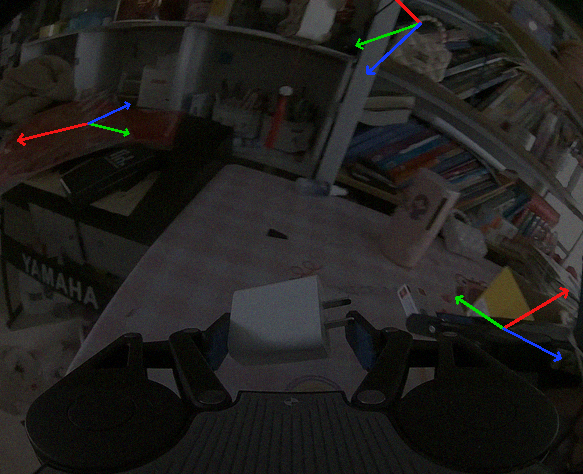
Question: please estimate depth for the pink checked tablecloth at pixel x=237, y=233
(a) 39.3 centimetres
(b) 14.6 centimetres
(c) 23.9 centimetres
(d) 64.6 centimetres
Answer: a

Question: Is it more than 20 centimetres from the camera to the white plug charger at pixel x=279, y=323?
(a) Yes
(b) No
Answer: b

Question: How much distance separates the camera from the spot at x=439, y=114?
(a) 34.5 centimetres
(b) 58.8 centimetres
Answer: b

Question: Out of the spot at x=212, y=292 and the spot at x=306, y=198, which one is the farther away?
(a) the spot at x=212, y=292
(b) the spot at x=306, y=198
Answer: b

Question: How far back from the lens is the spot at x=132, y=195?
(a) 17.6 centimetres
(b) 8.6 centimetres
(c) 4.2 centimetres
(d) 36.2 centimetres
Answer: d

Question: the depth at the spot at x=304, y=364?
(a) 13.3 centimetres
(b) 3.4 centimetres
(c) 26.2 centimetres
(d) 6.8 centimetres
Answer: c

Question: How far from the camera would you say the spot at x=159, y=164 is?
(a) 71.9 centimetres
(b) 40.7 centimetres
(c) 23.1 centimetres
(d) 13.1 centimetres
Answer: b

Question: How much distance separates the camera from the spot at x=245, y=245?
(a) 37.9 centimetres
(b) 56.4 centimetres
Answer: a

